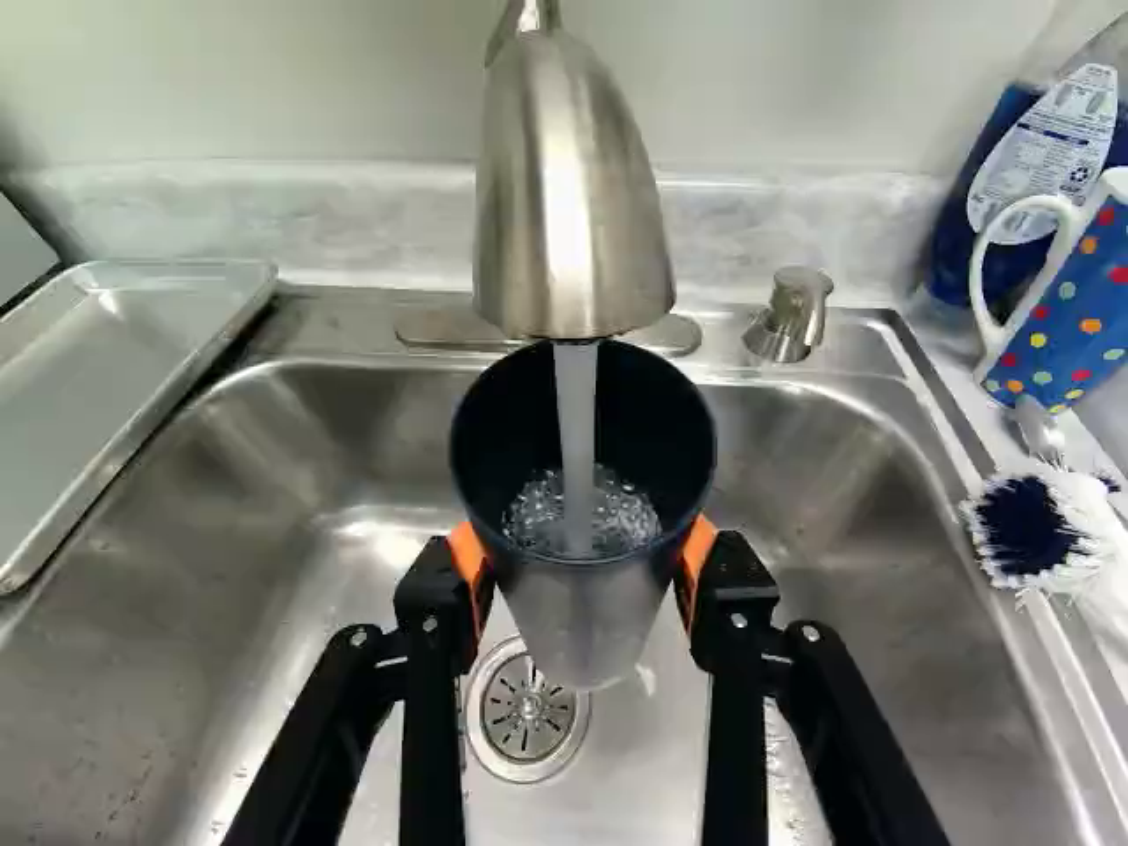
- Across, is the soap pump at (792,316) bigger than 7 centimeters?
- No.
- Not the pixel distance, the real one: how far is the silver tray at (133,362) from the bottle at (1040,159)? Answer in a sentence.
- I get 69.1 centimeters.
- If you measured from the camera, would the scrub brush at (1038,526) or the soap pump at (792,316) be closer? Tell me briefly.
- The scrub brush, by the look of it.
